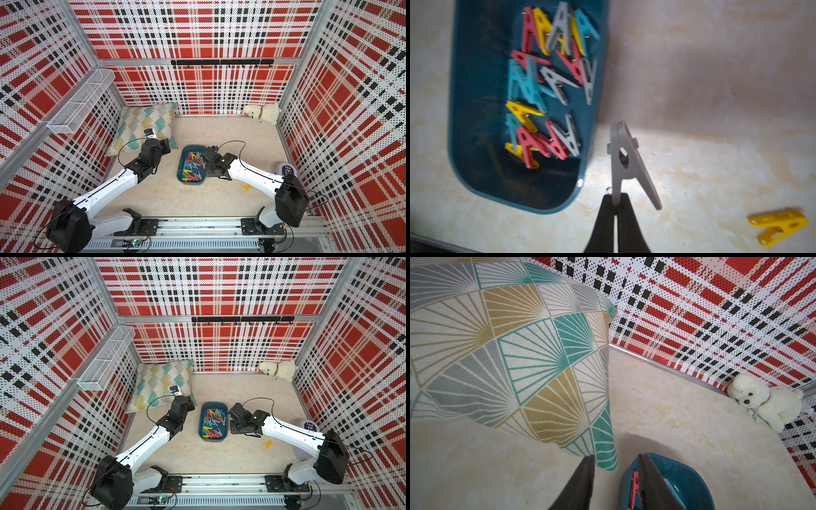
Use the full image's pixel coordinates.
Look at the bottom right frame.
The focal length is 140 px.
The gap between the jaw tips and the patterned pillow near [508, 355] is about 15.3 centimeters.
